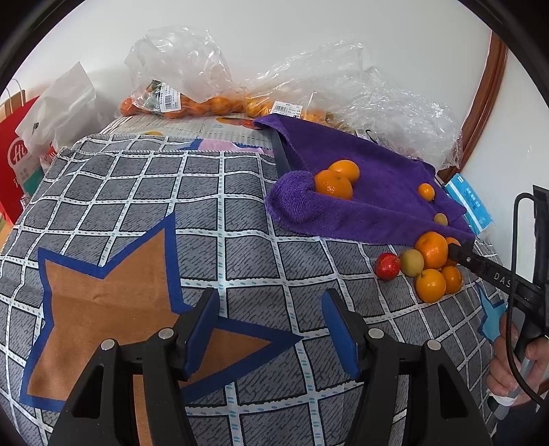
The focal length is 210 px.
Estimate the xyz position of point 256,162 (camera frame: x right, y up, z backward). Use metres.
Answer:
(-0.016, 0.083, -0.220)

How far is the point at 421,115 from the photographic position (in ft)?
0.901

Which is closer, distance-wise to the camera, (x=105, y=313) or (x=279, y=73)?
(x=105, y=313)

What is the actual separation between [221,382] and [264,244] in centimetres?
9.6

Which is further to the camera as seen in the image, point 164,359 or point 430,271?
point 430,271

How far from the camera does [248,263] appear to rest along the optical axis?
0.447 ft

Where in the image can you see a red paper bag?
(17, 161)

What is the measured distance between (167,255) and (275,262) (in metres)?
0.073

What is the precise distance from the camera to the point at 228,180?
0.619ft

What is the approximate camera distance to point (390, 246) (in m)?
0.192

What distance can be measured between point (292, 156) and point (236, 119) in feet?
0.579

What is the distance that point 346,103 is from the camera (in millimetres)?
348

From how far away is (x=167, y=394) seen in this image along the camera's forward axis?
43 mm

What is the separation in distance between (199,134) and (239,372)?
279 millimetres

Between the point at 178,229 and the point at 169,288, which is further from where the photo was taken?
the point at 178,229

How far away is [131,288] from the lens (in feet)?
0.343

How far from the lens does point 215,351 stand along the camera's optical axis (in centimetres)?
9.7

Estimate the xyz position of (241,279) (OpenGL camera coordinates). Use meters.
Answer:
(-0.019, -0.026, -0.129)
